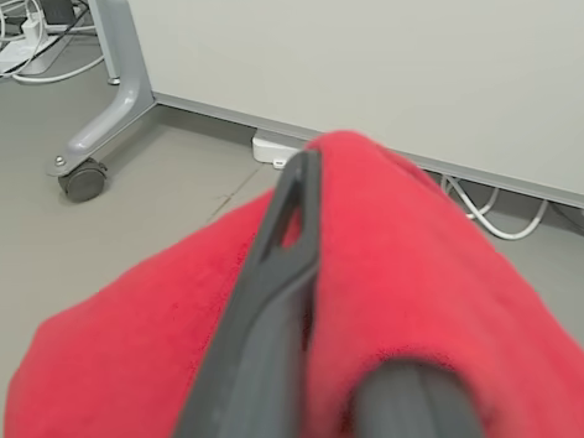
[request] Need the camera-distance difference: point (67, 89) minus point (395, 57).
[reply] 43.4 cm
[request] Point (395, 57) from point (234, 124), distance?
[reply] 37.5 cm
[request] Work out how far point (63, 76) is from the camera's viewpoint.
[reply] 116.0 cm
